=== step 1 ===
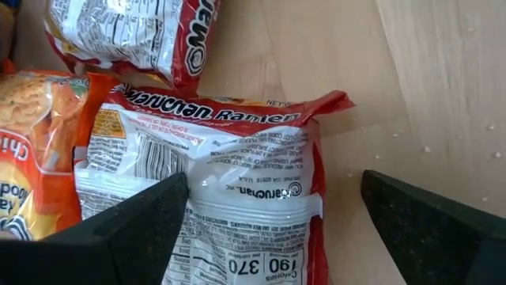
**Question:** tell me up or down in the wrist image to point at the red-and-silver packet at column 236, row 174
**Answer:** Up.

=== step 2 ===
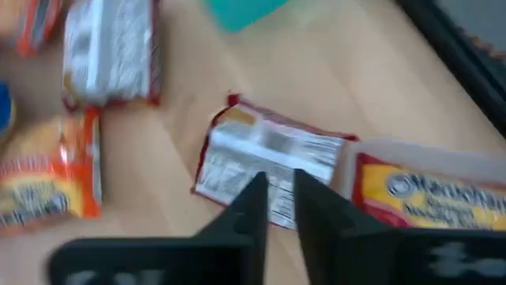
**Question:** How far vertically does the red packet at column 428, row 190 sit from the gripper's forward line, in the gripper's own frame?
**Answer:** Down by 2.4 inches.

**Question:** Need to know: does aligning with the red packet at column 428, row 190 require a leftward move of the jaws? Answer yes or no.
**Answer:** No.

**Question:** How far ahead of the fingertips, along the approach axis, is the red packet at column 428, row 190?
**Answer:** Approximately 3.9 inches.

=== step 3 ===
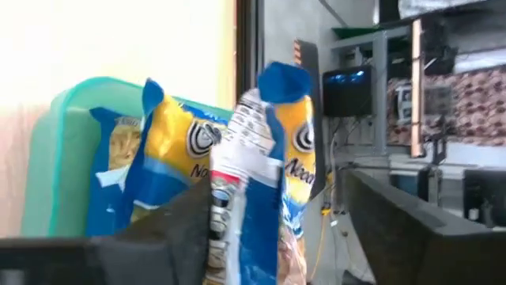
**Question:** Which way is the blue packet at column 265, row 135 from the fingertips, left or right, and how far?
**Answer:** Left by 0.2 inches.

